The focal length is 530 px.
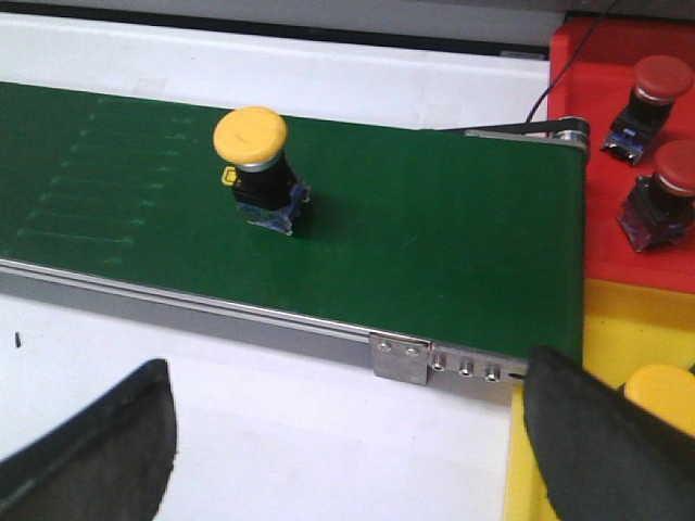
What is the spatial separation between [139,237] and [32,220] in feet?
0.253

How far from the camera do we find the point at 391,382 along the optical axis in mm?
347

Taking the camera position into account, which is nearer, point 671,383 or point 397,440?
point 671,383

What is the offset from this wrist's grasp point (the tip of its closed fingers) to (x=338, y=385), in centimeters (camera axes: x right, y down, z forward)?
(-0.7, 5.8, 23.4)

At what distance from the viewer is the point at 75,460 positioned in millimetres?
76

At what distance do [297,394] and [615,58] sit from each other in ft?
1.278

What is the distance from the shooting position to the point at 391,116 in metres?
0.465

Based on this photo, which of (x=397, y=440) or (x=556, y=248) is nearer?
(x=556, y=248)

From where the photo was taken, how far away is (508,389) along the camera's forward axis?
0.339m

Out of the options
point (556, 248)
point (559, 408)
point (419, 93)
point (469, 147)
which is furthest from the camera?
point (419, 93)

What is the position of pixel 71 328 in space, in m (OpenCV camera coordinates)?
(-0.197, 0.058, 0.389)

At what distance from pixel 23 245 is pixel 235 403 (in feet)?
0.549

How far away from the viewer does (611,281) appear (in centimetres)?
33.6

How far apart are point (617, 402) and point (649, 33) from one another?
455 mm

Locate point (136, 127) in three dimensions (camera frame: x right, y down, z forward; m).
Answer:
(-0.149, -0.087, 0.386)

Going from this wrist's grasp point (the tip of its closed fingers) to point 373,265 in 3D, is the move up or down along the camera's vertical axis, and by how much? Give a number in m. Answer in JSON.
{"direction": "up", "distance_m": 0.022}

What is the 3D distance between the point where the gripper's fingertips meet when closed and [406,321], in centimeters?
17.9

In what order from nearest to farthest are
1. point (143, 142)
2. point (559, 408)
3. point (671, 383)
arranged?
point (559, 408) < point (671, 383) < point (143, 142)

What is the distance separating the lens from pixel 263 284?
1.023ft

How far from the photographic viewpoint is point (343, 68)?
1.652 feet

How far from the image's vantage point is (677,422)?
247 millimetres

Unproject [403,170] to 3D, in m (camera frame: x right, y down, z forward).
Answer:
(0.038, -0.050, 0.346)

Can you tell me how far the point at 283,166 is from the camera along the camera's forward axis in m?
0.289

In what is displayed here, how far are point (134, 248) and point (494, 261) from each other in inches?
8.59

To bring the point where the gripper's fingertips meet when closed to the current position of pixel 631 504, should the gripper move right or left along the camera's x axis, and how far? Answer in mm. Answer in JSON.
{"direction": "right", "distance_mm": 37}

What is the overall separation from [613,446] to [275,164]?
0.224 metres

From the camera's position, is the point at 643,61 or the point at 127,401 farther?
the point at 643,61
